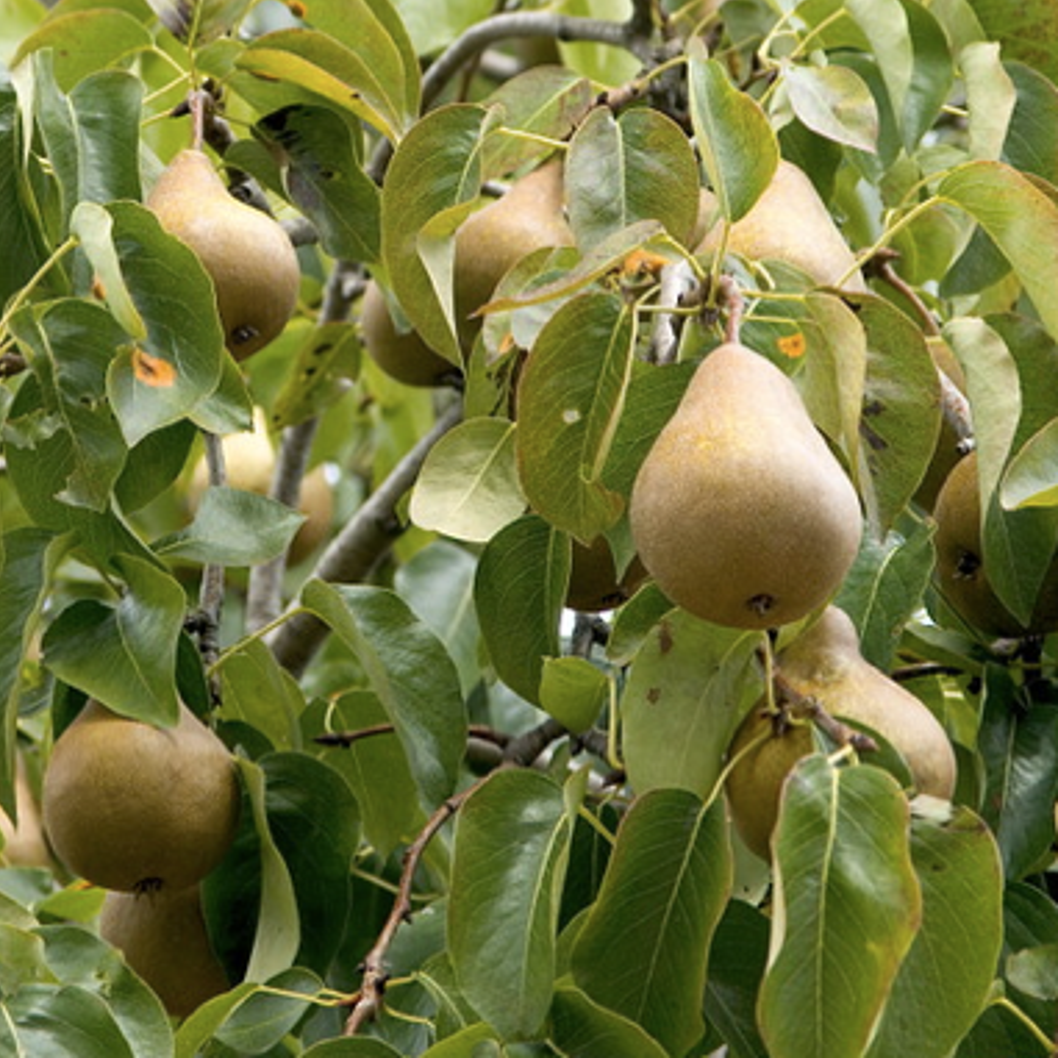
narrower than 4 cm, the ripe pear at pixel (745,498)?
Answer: no
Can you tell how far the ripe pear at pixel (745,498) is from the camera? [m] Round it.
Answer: 1.14 m
